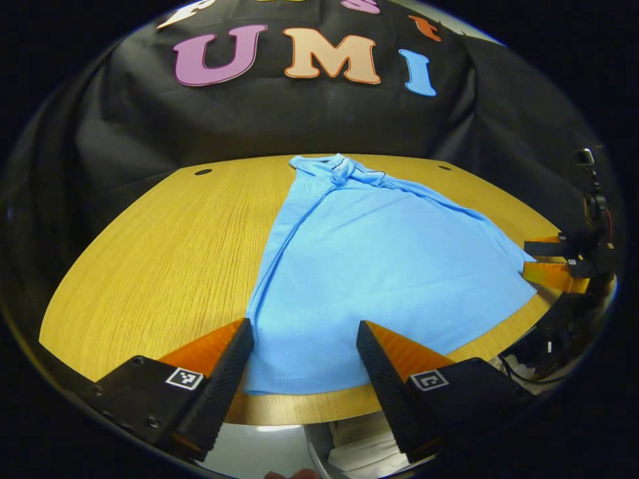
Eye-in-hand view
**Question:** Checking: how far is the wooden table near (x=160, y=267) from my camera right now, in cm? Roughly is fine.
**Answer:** 20

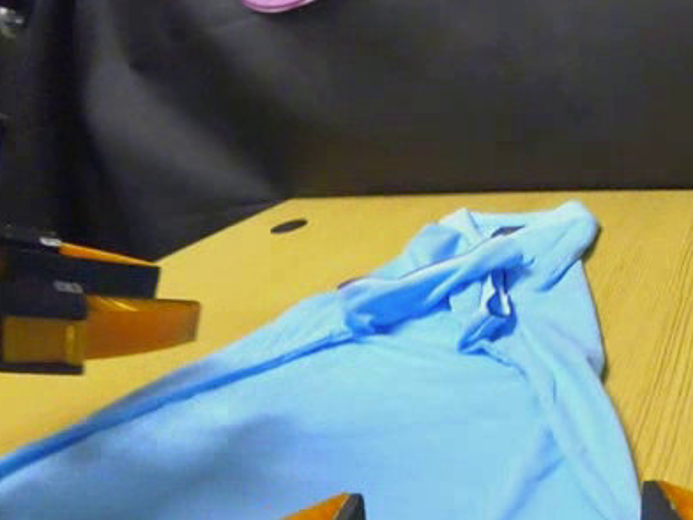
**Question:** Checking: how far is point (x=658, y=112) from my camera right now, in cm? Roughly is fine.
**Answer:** 54

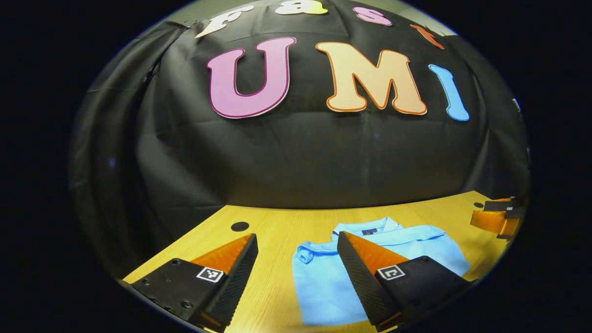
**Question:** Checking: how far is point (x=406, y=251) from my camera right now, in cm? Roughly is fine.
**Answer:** 22

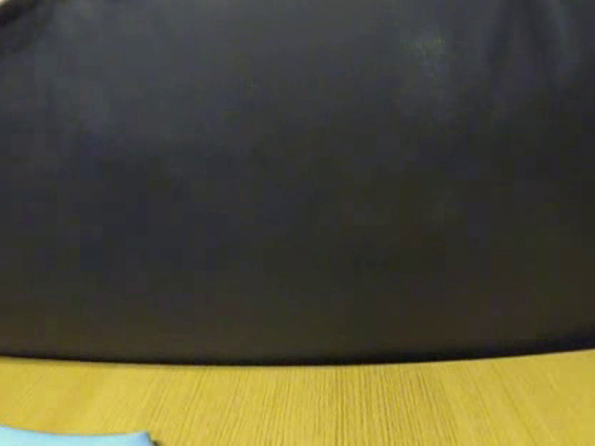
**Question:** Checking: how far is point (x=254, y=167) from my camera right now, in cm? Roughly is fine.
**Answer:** 28

